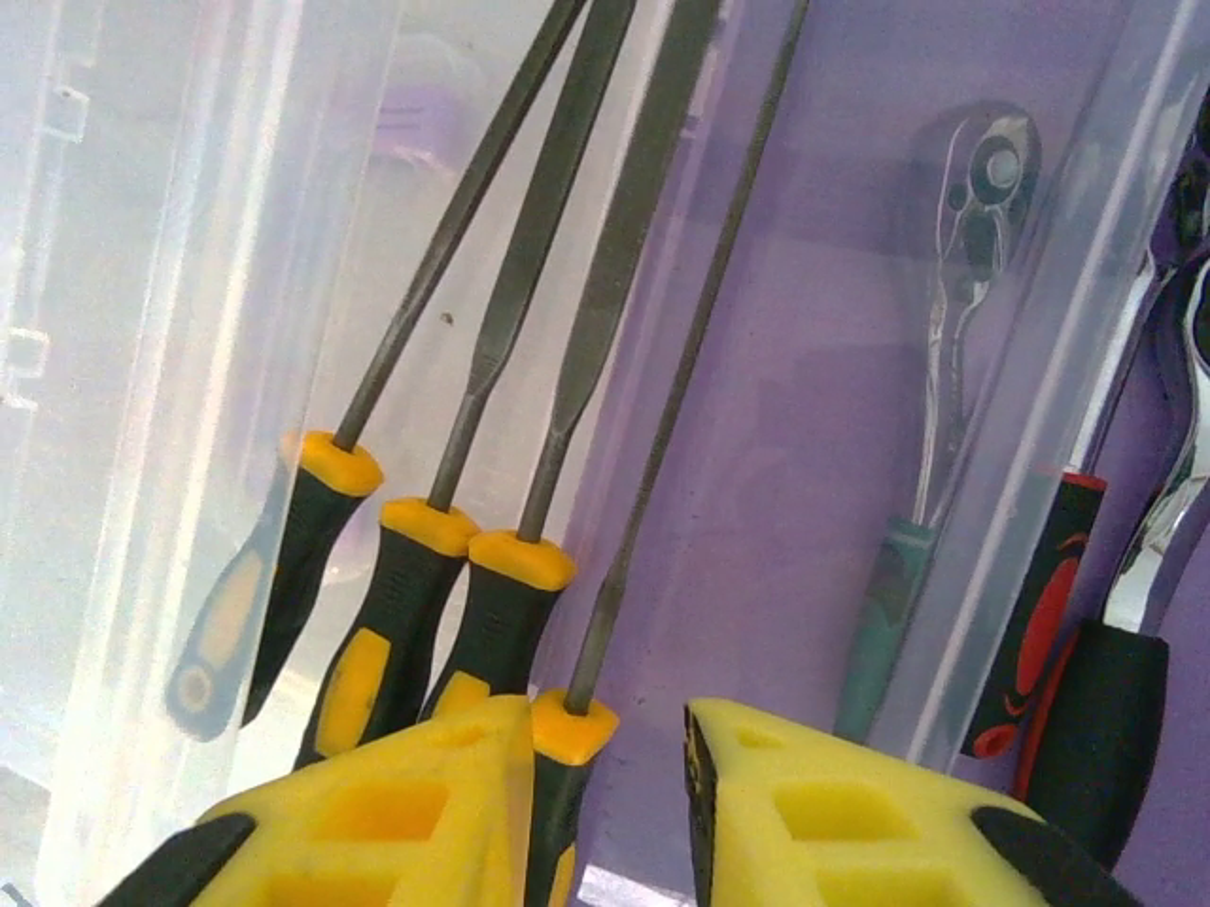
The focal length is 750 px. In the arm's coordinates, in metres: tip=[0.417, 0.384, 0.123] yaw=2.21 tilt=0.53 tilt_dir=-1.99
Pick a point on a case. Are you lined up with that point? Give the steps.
Case: pixel (795, 475)
Where the gripper would land: (716, 590)
Error right in the image ≈ 0.021 m
Error up in the image ≈ 0.029 m
Image right, in the arm's axes = (cos(yaw), sin(yaw)) = (cos(2.21), sin(2.21)) = (-0.597, 0.803)
Image up, in the arm's axes = (-sin(yaw), cos(yaw)) = (-0.803, -0.597)
Move = error right × image right + error up × image up = 0.021 × (-0.597, 0.803) + 0.029 × (-0.803, -0.597) = (-0.036, 0.000) m
Goal = tip + move = (0.417, 0.384) + (-0.036, 0.000) = (0.381, 0.384) m
Length of the move = √((-0.036)² + 0.000²) = 0.036 m
Lined up (within 0.02 m)? 0.036 ≥ 0.02, so no
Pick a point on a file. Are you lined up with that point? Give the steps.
File: pixel (675, 378)
Where the gripper would land: (716, 590)
Error right in the image ≈ -0.009 m
Error up in the image ≈ 0.054 m
Image right, in the arm's axes = (cos(yaw), sin(yaw)) = (cos(2.21), sin(2.21)) = (-0.597, 0.803)
Image up, in the arm's axes = (-sin(yaw), cos(yaw)) = (-0.803, -0.597)
Move = error right × image right + error up × image up = -0.009 × (-0.597, 0.803) + 0.054 × (-0.803, -0.597) = (-0.038, -0.039) m
Goal = tip + move = (0.417, 0.384) + (-0.038, -0.039) = (0.379, 0.345) m
Length of the move = √((-0.038)² + (-0.039)²) = 0.054 m
Lined up (within 0.02 m)? 0.054 ≥ 0.02, so no
